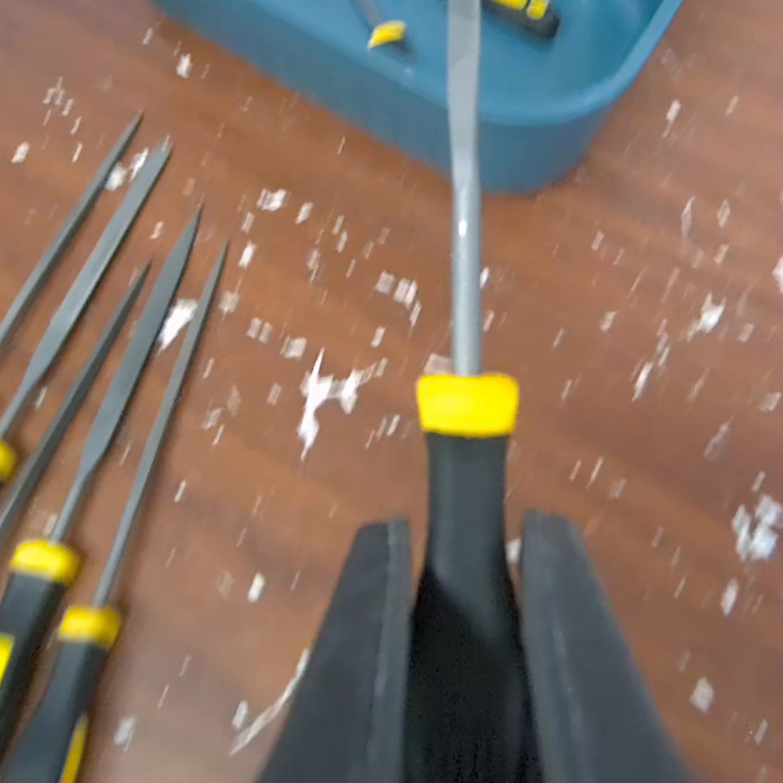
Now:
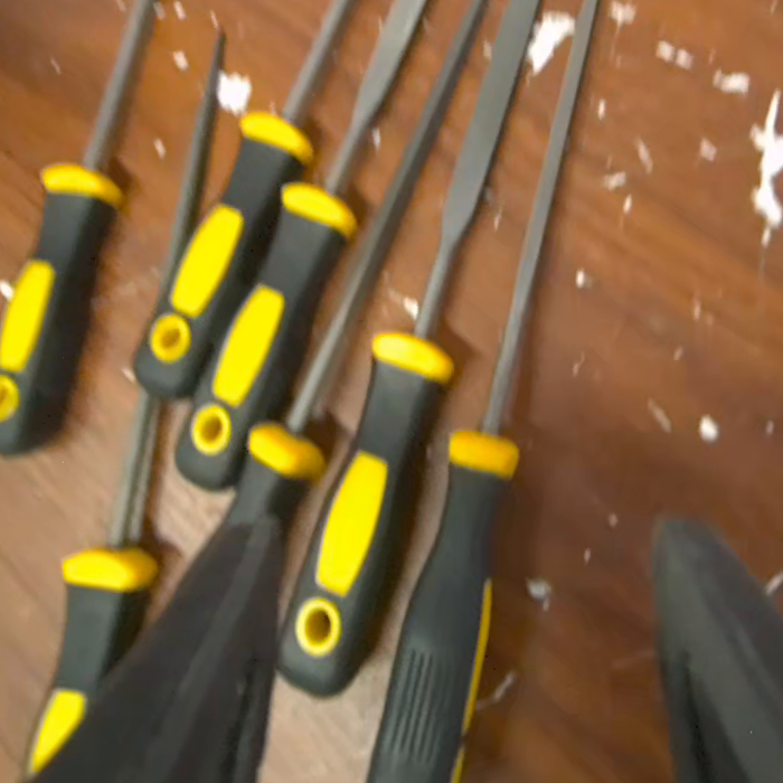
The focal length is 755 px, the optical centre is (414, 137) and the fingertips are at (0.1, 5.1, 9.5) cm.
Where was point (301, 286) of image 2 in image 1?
out of view
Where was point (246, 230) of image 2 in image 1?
out of view
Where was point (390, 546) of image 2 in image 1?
[6, 713]
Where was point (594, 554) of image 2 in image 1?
[170, 689]
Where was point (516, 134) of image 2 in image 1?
[145, 390]
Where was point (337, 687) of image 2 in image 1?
out of view
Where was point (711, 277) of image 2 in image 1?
[269, 482]
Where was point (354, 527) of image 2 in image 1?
out of view
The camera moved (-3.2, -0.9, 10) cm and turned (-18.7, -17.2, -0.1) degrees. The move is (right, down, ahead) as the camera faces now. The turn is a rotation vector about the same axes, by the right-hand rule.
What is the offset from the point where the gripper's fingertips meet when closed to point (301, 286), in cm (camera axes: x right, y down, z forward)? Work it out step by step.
Same point in image 1: out of view, so can't triangulate
Estimated depth ≈ 16.5 cm
Right of the camera ≈ -2.5 cm
Down from the camera ≈ 3.1 cm
Offset = (right, down, depth) − fingertips = (-2.5, 3.1, 16.5) − (0.1, 5.1, 9.5) = (-2.6, -2.0, 7.0) cm
Between the fingers? no
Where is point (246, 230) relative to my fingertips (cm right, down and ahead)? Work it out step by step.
Same point in image 1: out of view, so can't triangulate
Estimated depth ≈ 17.0 cm
Right of the camera = (x − centre x) × depth / focal length = (246 − 414) × 17.0 / 755 = -3.8 cm
Down from the camera = (y − centre y) × depth / focal length = (230 − 137) × 17.0 / 755 = 2.1 cm
Offset = (right, down, depth) − fingertips = (-3.8, 2.1, 17.0) − (0.1, 5.1, 9.5) = (-3.9, -3.0, 7.5) cm
Between the fingers? no
